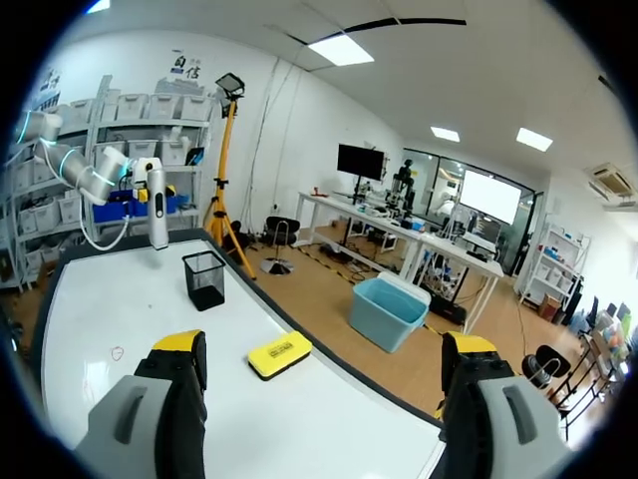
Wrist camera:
> Which of these two is further from the camera: the point at column 387, row 345, the point at column 442, row 261? Tell me briefly.
The point at column 442, row 261.
> How far does the point at column 442, row 154 lie from the point of view of this shot (m)? Tell me briefly.
4.62 m, roughly.
> Estimate the distance from the camera to the point at column 456, row 132. Use m. Answer in a sentence.
The camera is 3.29 m from the point at column 456, row 132.
> How much farther from the camera is the point at column 367, row 138 than the point at column 255, row 202 (m)? Answer in a sentence.
The gap is 1.23 m.
> Give the depth of the point at column 336, row 291 relative to the camera. Use m. Tell me briefly.
Roughly 2.01 m from the viewpoint.
